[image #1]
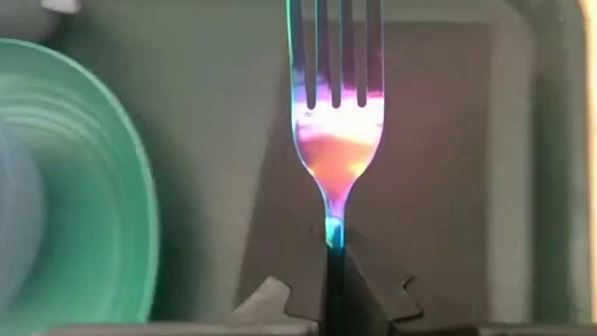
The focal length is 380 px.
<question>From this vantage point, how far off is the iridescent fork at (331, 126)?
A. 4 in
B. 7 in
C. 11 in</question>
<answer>A</answer>
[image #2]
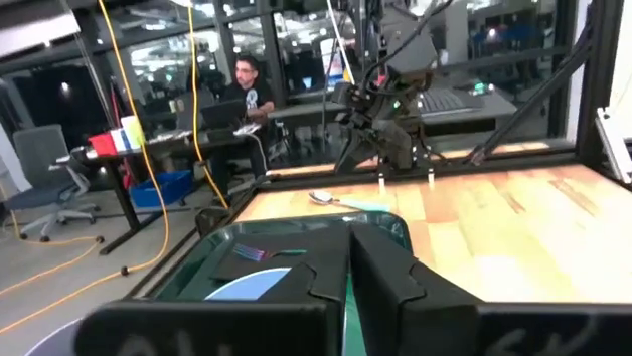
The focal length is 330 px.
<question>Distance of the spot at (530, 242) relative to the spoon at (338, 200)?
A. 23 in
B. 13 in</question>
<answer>B</answer>
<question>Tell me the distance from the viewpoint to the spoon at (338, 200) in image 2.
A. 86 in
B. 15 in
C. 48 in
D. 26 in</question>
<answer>D</answer>
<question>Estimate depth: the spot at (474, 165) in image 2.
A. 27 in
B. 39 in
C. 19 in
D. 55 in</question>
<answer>A</answer>
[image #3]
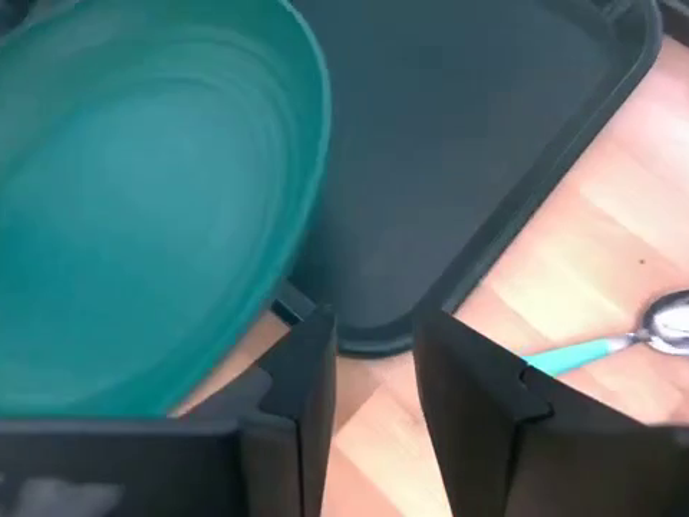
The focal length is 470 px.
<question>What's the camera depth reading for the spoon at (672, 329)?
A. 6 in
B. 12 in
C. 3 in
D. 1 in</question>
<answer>B</answer>
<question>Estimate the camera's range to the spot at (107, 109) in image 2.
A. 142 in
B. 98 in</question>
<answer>A</answer>
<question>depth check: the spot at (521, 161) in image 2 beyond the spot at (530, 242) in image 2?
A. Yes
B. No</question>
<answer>A</answer>
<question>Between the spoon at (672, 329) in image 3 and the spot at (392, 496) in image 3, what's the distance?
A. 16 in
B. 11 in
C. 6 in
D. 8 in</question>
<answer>D</answer>
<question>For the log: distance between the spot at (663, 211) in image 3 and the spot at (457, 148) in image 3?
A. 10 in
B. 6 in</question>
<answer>B</answer>
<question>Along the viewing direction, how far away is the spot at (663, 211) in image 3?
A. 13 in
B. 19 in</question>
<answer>A</answer>
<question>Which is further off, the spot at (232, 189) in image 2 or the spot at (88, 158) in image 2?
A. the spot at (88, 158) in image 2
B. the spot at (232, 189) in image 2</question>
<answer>B</answer>
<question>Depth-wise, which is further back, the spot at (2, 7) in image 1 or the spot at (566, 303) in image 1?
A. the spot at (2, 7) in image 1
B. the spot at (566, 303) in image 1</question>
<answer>A</answer>
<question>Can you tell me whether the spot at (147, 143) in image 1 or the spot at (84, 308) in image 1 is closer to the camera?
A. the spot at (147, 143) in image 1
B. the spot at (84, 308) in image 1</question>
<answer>B</answer>
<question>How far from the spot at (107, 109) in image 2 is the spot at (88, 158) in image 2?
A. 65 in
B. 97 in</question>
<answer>A</answer>
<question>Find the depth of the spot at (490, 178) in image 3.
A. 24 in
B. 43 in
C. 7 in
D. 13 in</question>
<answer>D</answer>
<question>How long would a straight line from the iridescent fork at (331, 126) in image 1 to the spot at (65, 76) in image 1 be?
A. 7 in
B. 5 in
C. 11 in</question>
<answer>A</answer>
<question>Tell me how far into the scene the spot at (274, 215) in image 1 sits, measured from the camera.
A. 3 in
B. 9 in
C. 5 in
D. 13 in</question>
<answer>B</answer>
